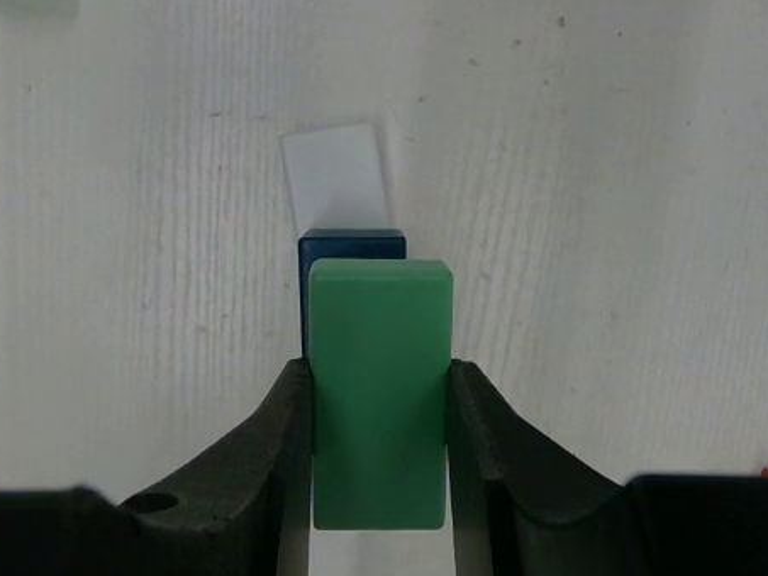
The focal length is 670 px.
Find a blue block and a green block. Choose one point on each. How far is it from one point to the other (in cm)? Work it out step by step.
Blue block: at (322, 243), depth ~ 18.8 cm
Green block: at (378, 310), depth ~ 13.2 cm
Difference in the image plane ~ 2.4 cm
Depth difference = 18.8 - 13.2 = 5.6 cm
Distance = sqrt(difference in the image plane**2 + depth difference**2) = sqrt(2.4**2 + 5.6**2) = 6.1 cm
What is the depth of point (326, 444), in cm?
13.5
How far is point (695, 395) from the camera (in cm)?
23.4
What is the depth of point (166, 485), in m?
0.077
